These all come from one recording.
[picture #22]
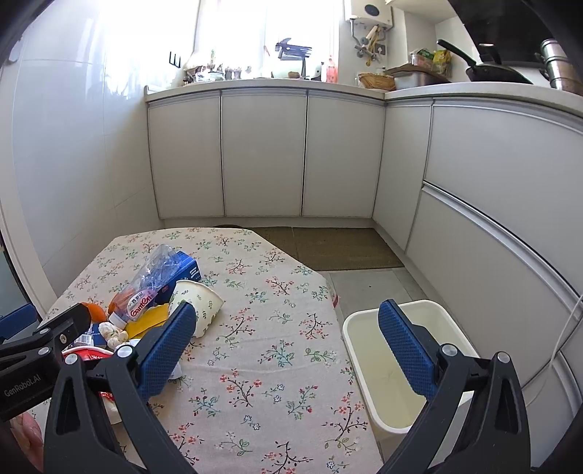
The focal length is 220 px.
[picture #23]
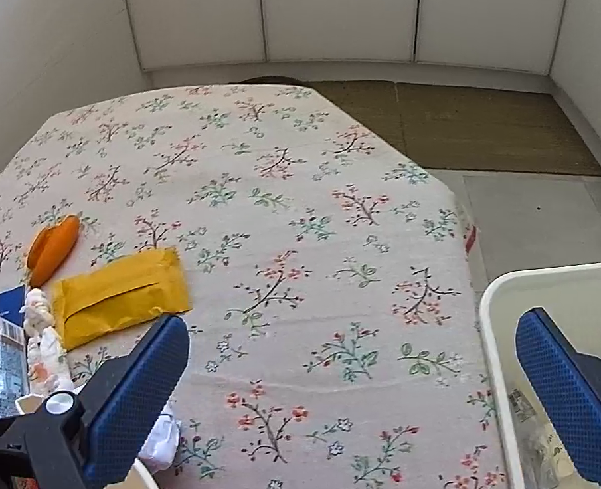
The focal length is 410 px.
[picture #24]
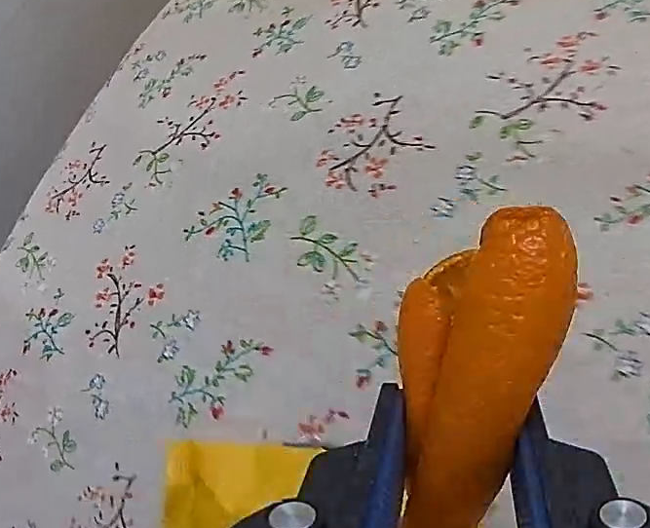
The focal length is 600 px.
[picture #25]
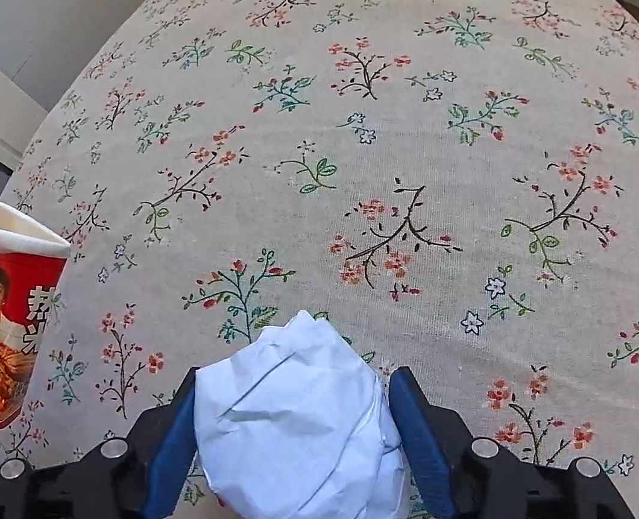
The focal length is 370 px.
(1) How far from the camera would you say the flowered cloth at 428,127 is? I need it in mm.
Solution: 176 mm.
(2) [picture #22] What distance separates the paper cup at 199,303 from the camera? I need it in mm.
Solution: 315 mm.
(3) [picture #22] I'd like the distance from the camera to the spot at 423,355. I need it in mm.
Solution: 64 mm.
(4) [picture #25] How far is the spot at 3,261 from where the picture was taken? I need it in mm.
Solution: 98 mm.
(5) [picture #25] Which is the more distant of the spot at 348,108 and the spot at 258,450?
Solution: The spot at 348,108.
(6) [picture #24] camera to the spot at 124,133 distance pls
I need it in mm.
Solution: 370 mm.
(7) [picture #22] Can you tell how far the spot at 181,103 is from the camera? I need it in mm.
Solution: 837 mm.
